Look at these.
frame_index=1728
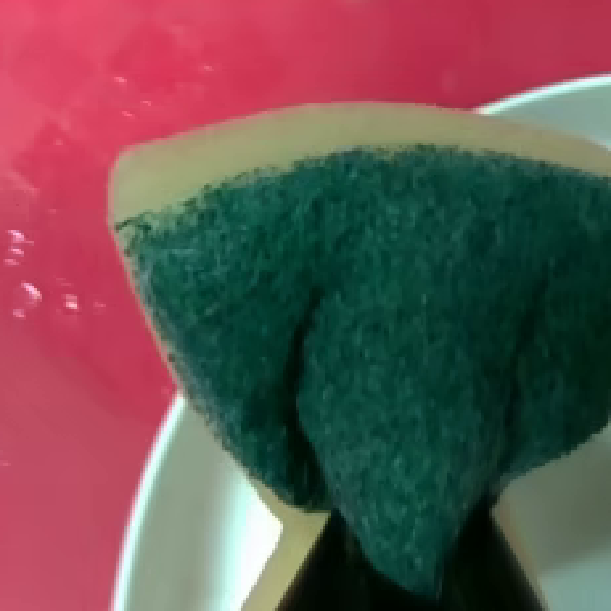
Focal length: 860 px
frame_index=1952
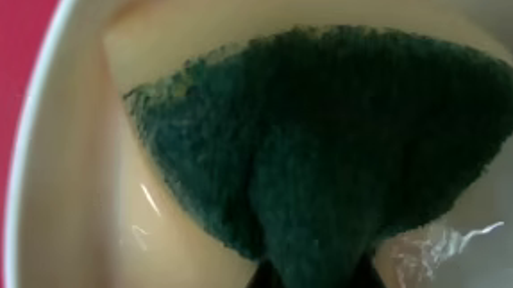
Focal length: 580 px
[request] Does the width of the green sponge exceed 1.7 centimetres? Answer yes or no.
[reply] Yes
